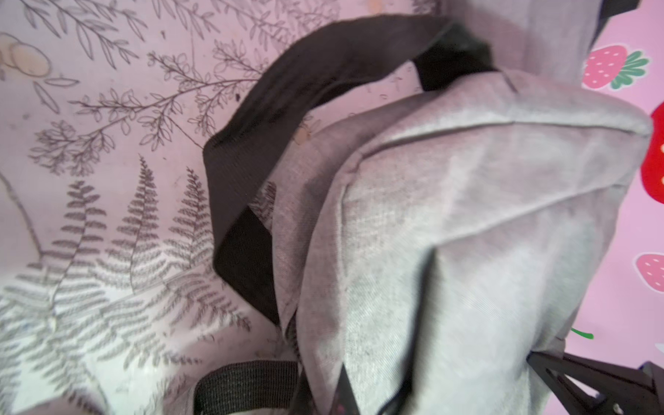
depth of the fern-printed table at (96, 182)
Reply in plain English.
Answer:
The fern-printed table at (96, 182) sits about 3.8in away.
i need the depth for point (144, 203)
Reply in plain English.
Answer:
Depth: 4.1in.
What is the depth value of point (585, 322)? Reply in plain English.
Answer:
About 21.1in.
